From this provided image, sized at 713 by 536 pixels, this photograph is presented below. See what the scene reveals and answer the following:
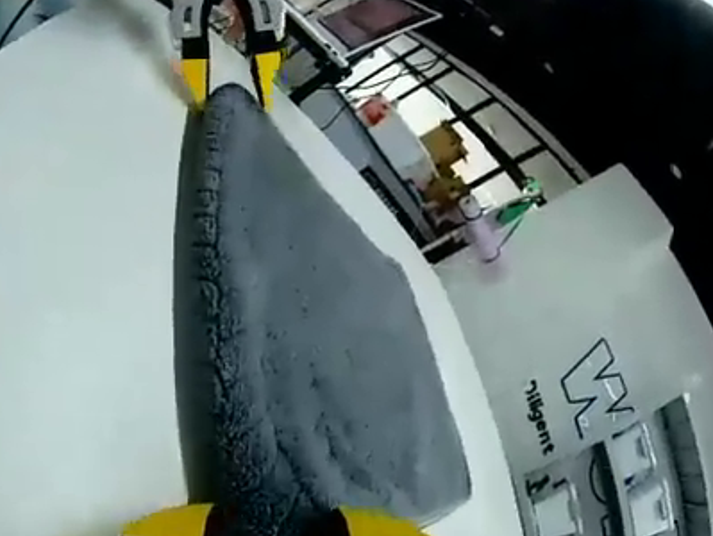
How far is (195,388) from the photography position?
0.122 m

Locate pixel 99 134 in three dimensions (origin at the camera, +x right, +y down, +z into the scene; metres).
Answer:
(-0.128, -0.077, 0.154)

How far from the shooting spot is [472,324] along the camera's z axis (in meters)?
2.741

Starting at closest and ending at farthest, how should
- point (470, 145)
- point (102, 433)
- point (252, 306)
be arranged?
point (102, 433) < point (252, 306) < point (470, 145)

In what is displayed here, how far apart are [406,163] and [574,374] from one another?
6.183ft

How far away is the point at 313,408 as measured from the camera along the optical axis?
0.155 m

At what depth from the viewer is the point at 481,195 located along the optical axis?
3.858m

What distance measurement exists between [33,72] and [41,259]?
0.128 meters

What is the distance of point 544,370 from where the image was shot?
2.454m

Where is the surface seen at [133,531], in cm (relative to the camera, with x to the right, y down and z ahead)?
(-5.2, 6.4, 6.3)

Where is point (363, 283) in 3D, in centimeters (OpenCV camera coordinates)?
(0.6, 1.3, 32.2)

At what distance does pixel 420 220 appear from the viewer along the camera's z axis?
2.655m

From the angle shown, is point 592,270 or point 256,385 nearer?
point 256,385

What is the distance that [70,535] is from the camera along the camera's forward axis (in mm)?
58

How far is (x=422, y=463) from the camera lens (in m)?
0.252

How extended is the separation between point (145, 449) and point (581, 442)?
227.6cm

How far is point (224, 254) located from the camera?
0.157 metres

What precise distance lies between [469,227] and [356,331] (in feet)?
7.625

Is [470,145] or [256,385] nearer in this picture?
[256,385]

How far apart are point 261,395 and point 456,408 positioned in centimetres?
50.8

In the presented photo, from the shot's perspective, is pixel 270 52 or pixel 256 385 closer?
pixel 256 385

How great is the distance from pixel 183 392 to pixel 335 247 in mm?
190

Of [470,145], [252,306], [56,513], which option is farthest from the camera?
[470,145]
